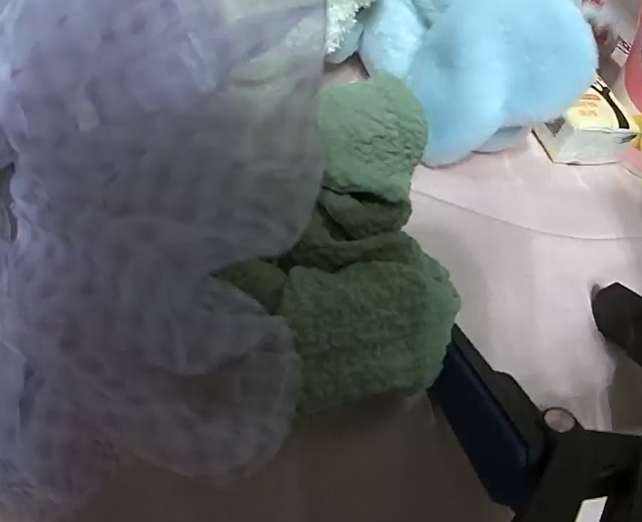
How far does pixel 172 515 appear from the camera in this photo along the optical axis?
0.08 metres

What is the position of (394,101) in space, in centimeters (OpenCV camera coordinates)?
(2.0, -4.0, 10.6)

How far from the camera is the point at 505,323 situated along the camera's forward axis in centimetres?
12.5

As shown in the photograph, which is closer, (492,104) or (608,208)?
(492,104)

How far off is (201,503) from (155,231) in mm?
67

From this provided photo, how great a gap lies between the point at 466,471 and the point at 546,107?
0.11 metres

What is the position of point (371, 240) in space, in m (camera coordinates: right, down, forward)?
(0.012, -0.005, 0.103)

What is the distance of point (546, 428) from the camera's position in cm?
7.6

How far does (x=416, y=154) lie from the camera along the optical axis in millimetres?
109

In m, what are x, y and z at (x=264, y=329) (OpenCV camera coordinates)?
(-0.009, 0.011, 0.069)

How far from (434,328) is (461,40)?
85 millimetres

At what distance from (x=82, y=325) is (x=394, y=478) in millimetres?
81

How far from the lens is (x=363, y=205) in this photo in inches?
4.05

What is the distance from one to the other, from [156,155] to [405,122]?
2.80 inches

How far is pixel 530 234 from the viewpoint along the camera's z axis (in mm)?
144

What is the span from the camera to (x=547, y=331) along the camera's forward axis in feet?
0.41

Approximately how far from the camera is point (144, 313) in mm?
59

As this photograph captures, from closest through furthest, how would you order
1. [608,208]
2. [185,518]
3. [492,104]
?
[185,518]
[492,104]
[608,208]

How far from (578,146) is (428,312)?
0.402 feet

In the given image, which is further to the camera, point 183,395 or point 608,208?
point 608,208

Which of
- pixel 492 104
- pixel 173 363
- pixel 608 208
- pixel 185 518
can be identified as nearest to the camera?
pixel 173 363

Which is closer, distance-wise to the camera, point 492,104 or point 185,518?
point 185,518

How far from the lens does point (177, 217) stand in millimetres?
59
